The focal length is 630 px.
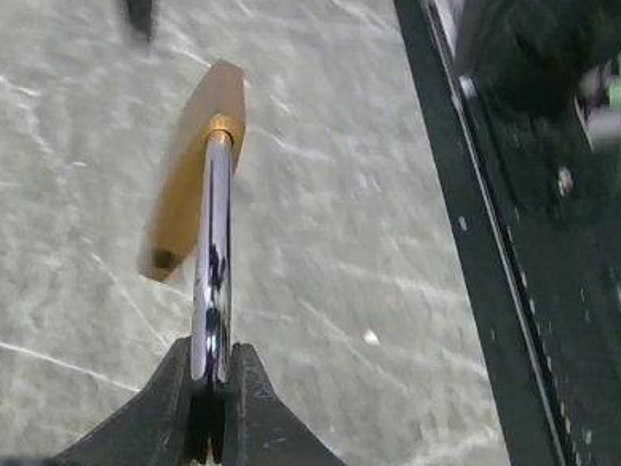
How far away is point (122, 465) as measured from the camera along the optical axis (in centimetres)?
7.3

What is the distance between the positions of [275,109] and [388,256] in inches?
6.25

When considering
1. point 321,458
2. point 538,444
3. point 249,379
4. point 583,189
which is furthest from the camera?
point 583,189

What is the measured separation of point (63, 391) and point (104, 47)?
0.313 meters

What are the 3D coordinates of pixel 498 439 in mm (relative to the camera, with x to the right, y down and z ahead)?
(118, 131, 397)

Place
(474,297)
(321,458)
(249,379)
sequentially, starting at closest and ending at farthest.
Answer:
(321,458)
(249,379)
(474,297)

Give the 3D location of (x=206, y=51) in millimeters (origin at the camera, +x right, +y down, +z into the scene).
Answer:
(-91, -157, 552)

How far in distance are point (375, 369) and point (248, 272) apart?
11.2 cm

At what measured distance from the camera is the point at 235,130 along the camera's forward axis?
6.48 inches

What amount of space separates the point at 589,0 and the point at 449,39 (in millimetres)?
184

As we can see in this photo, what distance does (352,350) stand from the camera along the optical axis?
0.420 metres

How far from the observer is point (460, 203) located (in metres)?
0.491

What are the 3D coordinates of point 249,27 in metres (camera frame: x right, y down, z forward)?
(-0.055, -0.182, 0.569)

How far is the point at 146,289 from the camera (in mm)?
433

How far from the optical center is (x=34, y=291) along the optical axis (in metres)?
0.426

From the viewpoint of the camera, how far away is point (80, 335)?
412mm

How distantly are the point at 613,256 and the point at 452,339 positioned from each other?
5.37 inches

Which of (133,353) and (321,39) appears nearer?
(133,353)

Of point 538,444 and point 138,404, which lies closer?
point 138,404

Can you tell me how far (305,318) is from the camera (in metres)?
0.430

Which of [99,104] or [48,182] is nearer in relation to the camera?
[48,182]

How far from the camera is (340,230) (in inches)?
18.40

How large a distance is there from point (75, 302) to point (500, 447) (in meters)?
0.298
